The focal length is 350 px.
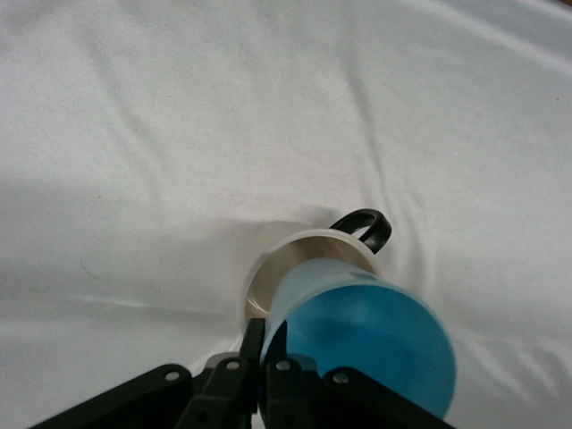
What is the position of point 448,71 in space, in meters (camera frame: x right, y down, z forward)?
(0.143, -0.131, 0.308)

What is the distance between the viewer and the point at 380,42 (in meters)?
0.291

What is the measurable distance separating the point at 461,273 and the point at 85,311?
32.7 centimetres

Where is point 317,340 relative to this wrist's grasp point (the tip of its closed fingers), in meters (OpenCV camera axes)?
(0.027, 0.007, 0.031)

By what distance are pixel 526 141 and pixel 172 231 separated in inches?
13.34

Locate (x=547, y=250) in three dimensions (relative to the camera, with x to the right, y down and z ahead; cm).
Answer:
(26.5, 3.3, 35.1)

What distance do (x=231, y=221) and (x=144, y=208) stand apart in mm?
66

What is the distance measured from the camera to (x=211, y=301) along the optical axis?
0.279 meters

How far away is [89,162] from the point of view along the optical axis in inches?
9.84

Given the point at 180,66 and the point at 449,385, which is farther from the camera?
the point at 180,66

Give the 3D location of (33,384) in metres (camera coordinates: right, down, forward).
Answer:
(-0.189, 0.123, 0.255)

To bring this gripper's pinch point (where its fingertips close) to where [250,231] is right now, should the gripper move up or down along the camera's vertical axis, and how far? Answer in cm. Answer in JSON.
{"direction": "up", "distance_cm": 5.2}

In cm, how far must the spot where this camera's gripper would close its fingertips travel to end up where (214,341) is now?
13.5

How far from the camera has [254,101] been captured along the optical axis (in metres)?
0.273

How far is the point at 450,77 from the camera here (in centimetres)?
30.9

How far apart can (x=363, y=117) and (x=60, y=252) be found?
0.850 feet

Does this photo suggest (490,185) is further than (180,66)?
Yes

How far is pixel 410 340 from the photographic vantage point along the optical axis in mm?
169

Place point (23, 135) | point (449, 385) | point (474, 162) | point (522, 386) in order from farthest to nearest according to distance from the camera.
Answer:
point (522, 386)
point (474, 162)
point (23, 135)
point (449, 385)

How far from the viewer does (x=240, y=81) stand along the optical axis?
0.269 metres

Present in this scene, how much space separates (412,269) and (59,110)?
31.2cm

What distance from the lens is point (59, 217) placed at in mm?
248

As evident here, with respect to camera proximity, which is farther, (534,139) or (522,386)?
(522,386)

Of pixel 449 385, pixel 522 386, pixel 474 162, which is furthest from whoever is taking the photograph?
pixel 522 386

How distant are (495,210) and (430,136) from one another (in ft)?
0.332

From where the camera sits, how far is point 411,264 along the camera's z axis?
12.50 inches

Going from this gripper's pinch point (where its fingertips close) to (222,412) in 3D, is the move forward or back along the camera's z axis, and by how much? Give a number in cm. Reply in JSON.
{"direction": "back", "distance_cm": 7.7}
